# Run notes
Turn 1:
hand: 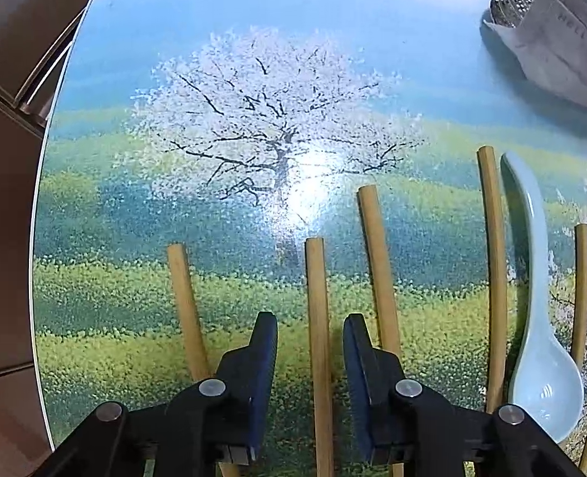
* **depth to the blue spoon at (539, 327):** 13 cm
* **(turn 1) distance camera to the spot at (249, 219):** 14 cm
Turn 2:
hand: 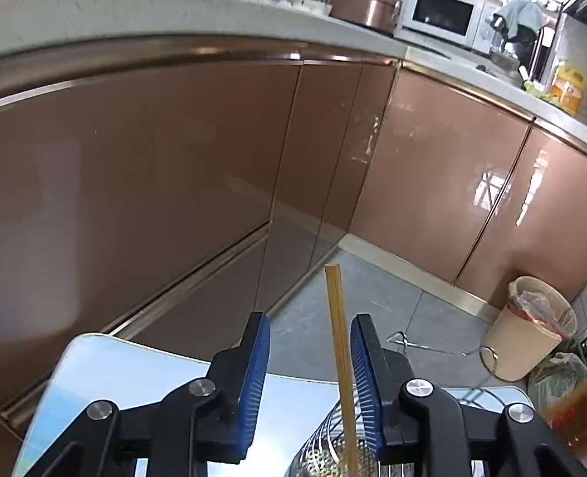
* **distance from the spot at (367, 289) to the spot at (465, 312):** 40 cm
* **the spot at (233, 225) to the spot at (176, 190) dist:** 17 cm
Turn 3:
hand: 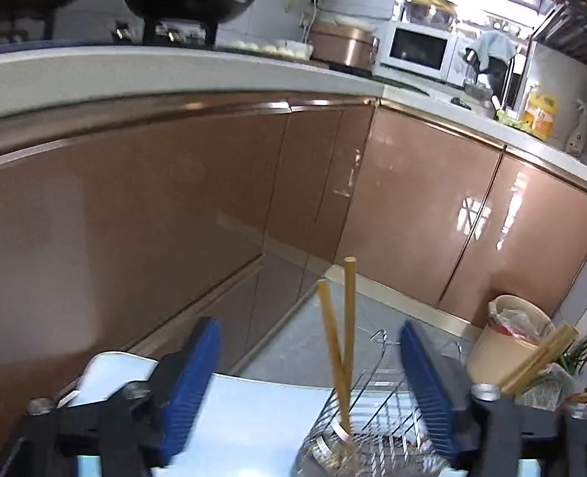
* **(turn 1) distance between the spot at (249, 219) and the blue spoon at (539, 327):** 15 cm
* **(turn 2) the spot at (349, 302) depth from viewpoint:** 113 cm
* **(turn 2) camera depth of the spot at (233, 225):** 55 cm
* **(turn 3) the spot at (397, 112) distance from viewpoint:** 103 cm
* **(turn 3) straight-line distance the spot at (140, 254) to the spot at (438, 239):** 100 cm
